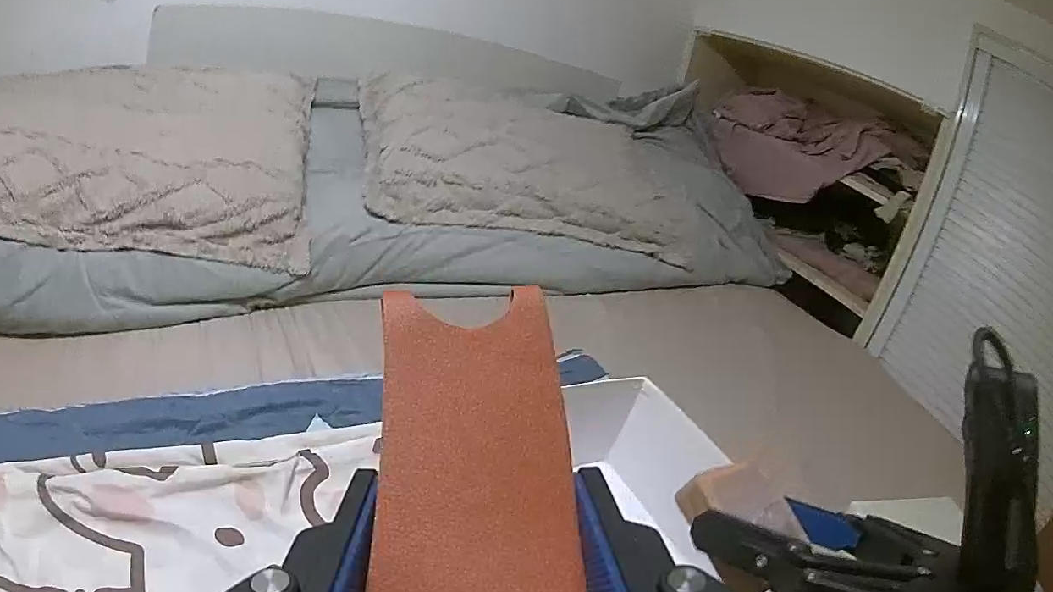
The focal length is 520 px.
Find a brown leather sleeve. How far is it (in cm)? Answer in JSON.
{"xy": [475, 590], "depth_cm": 9.4}
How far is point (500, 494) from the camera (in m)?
0.108
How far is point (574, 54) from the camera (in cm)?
114.2
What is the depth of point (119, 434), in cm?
40.7
